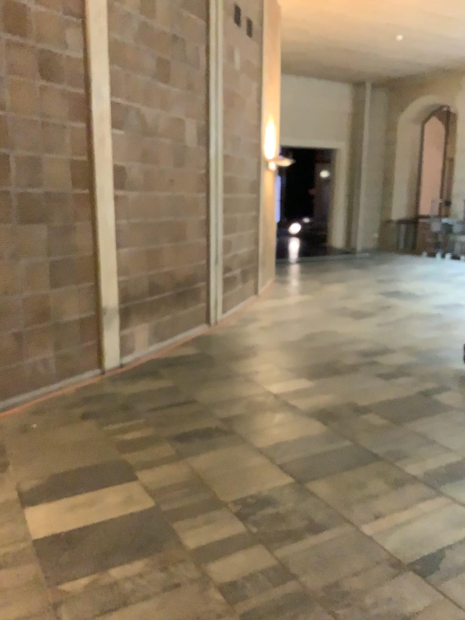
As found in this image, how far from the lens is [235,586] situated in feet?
6.83

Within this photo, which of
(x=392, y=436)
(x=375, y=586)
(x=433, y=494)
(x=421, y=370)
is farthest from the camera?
(x=421, y=370)

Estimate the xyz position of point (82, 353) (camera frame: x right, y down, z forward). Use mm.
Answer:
(-1261, 379, 4367)

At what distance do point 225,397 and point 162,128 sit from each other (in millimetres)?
2594

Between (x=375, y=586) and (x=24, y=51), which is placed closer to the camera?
(x=375, y=586)

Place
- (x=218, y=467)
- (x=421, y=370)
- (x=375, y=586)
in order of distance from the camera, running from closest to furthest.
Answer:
(x=375, y=586)
(x=218, y=467)
(x=421, y=370)

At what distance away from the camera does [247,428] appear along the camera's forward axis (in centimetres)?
354

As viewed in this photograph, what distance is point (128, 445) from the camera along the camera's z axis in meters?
3.27

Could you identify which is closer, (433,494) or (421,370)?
(433,494)

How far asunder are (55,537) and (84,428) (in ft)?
3.79

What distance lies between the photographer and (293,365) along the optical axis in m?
4.84

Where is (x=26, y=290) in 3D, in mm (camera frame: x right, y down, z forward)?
(-1519, -129, 3844)

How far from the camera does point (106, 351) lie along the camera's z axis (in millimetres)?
4617

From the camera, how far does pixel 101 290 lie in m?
4.49

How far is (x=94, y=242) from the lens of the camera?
436cm

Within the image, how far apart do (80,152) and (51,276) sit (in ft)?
3.29

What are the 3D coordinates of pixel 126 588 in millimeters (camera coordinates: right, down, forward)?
(-426, 1112, 2076)

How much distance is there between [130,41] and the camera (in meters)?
4.48

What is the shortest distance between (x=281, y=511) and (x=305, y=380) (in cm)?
196

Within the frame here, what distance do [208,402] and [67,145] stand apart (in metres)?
2.24

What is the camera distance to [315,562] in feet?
7.31

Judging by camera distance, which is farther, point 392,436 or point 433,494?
point 392,436

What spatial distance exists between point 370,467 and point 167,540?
1.28 m
